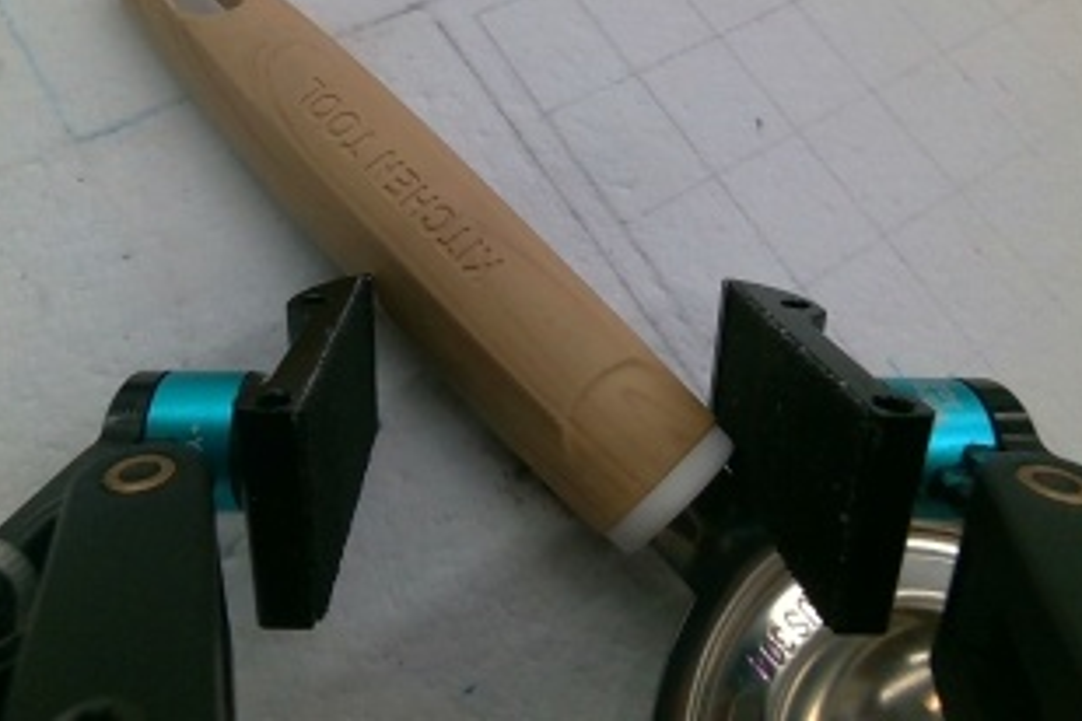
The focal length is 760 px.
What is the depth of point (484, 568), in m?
0.10
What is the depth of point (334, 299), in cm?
8.6
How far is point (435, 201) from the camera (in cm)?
10.3
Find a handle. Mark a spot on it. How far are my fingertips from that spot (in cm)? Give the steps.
Where the fingertips would meet: at (538, 351), depth ~ 11.4 cm
Handle: at (537, 351), depth ~ 9.6 cm
Forward = object depth - fingertip depth = 9.6 - 11.4 = -1.8 cm
Right of the fingertips ~ -0.2 cm
Down from the fingertips ~ -0.1 cm
Straight-line distance = sqrt(forward**2 + right**2 + down**2) = sqrt((-1.8)**2 + (-0.2)**2 + (-0.1)**2) = 1.8 cm
